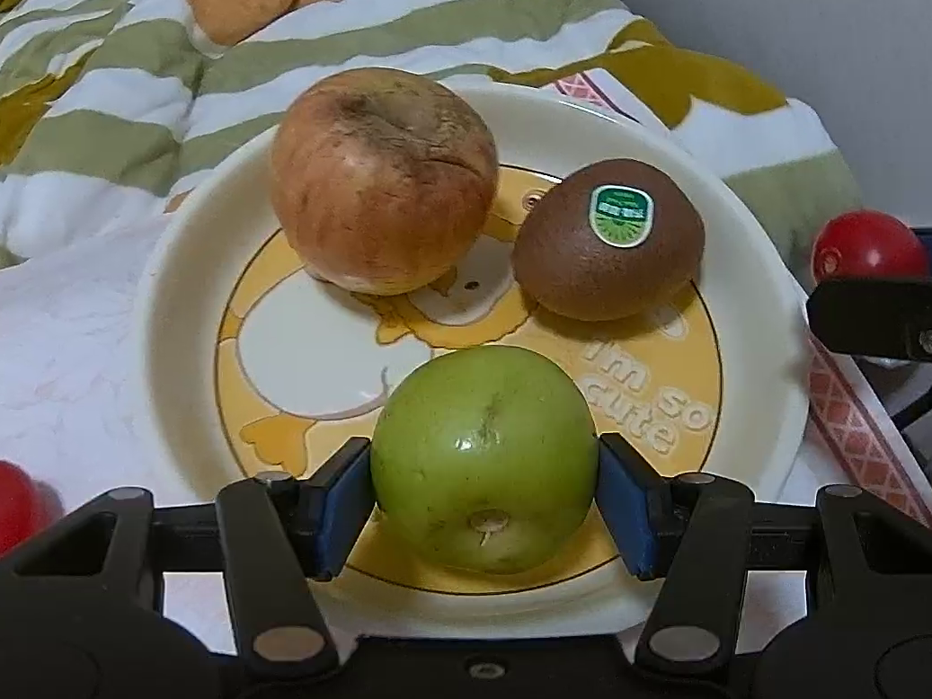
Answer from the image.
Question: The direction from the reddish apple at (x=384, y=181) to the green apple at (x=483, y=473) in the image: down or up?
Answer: down

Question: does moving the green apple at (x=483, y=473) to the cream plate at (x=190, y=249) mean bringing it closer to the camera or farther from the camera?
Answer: farther

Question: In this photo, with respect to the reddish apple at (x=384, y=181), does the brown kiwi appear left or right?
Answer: right

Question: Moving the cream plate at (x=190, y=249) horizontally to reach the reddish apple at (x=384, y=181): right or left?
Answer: right

